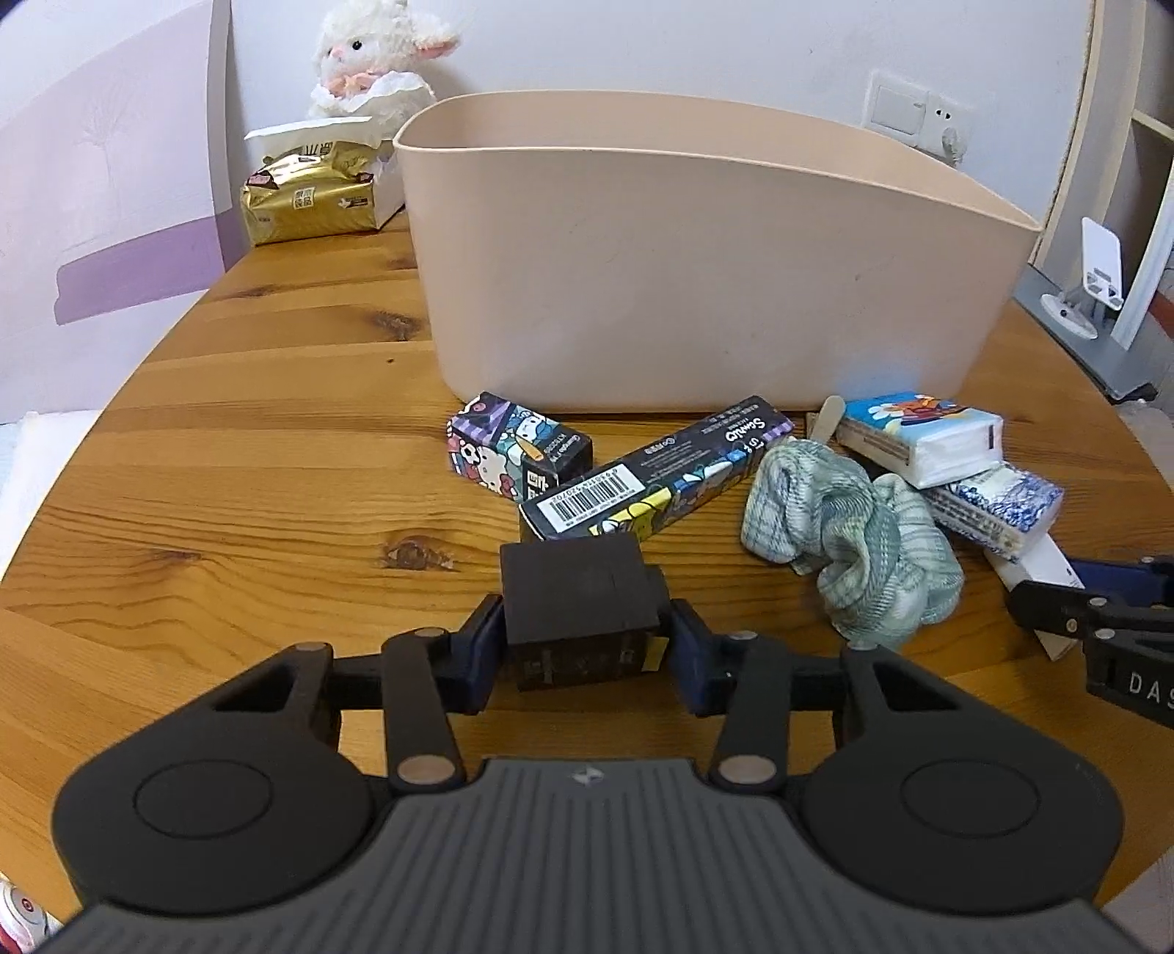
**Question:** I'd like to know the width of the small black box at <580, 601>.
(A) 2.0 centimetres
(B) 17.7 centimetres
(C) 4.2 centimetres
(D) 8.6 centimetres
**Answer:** (C) 4.2 centimetres

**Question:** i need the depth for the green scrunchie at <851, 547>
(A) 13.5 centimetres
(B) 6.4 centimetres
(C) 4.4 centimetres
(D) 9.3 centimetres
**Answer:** (A) 13.5 centimetres

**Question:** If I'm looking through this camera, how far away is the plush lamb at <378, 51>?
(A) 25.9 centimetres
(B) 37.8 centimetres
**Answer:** (B) 37.8 centimetres

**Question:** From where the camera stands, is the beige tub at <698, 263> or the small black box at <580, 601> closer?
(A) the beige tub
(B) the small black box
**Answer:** (B) the small black box

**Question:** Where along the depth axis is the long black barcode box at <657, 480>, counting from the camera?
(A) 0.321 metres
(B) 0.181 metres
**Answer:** (B) 0.181 metres

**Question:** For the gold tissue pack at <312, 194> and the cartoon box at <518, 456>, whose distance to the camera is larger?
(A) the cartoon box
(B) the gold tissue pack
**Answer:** (B) the gold tissue pack

